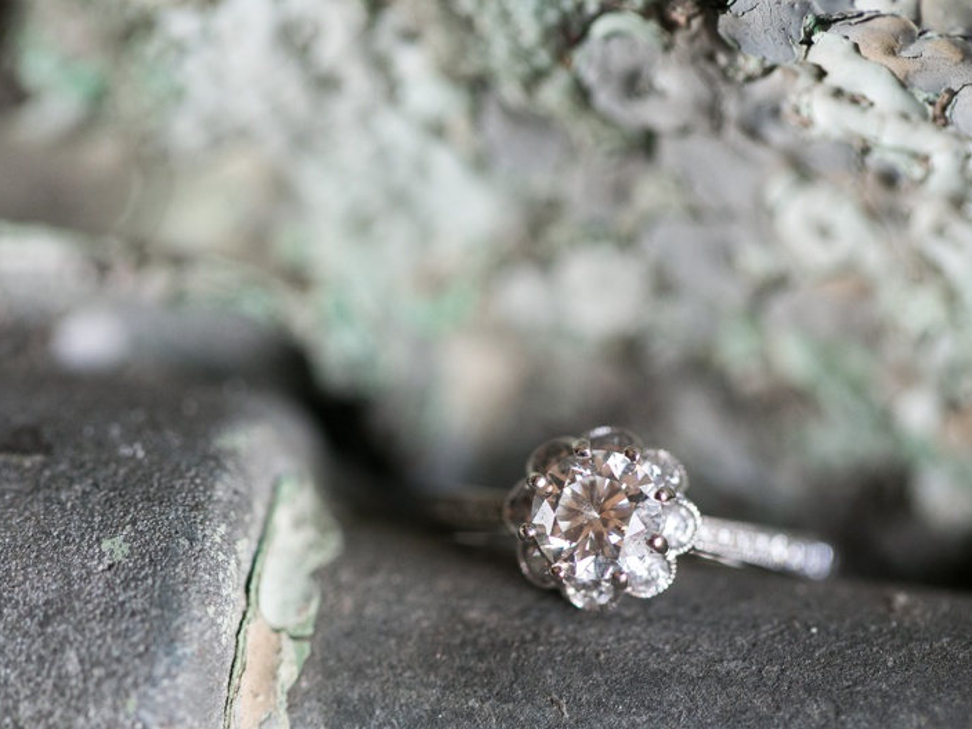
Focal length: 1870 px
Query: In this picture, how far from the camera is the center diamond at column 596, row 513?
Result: 8.8 cm
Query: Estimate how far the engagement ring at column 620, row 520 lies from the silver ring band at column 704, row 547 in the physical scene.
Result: 0.8 cm
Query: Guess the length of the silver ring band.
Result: 2.1 cm
